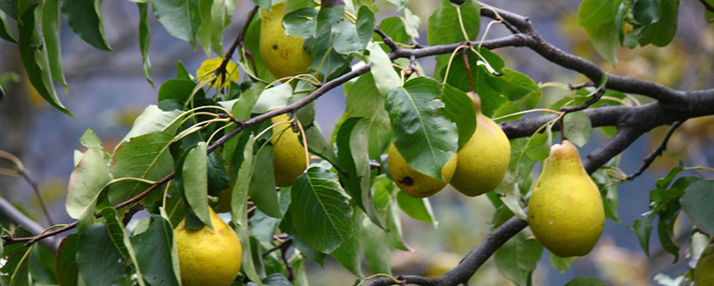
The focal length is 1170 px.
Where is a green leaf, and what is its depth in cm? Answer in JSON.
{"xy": [356, 164], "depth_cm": 91.6}
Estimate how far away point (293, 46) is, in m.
1.044
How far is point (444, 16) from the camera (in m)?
1.041
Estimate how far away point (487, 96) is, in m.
1.010
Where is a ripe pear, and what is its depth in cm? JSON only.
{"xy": [566, 205], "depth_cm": 97.8}
